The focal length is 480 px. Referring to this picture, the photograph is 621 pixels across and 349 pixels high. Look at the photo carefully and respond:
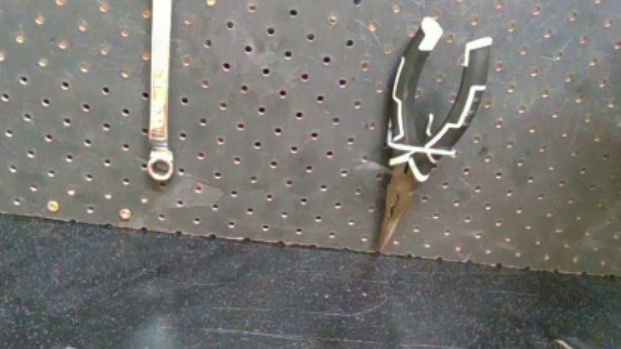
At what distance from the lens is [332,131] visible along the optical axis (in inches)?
13.43

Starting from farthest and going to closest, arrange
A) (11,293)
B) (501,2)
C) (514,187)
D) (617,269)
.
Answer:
(617,269), (514,187), (501,2), (11,293)

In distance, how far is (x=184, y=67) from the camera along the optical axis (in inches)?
12.50

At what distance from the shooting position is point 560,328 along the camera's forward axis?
0.341 m

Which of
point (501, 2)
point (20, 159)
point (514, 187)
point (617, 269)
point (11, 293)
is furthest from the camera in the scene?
point (617, 269)

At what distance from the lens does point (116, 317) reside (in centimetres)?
28.5

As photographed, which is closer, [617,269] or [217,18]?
[217,18]

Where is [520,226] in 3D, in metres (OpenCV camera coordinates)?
(0.167, 0.041, 0.382)

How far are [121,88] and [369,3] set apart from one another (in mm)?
171

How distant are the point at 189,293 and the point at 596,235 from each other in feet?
1.054

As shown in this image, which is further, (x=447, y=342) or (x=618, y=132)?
(x=618, y=132)

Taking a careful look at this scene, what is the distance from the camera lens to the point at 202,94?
1.066 feet

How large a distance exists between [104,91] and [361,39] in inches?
6.82

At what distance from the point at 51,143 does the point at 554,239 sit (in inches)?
15.34

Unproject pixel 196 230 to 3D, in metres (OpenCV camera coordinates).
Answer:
(-0.087, 0.043, 0.366)

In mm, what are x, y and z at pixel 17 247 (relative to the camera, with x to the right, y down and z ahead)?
(-201, 50, 323)

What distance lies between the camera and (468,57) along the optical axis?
0.993 ft

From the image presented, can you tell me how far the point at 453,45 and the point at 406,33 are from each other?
0.109 feet

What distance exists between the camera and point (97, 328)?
0.902ft

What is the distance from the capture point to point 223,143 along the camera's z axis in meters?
0.340

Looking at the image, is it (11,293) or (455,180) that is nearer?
(11,293)

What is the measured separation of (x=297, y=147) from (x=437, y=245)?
14.0cm

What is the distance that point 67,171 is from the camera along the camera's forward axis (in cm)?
34.1
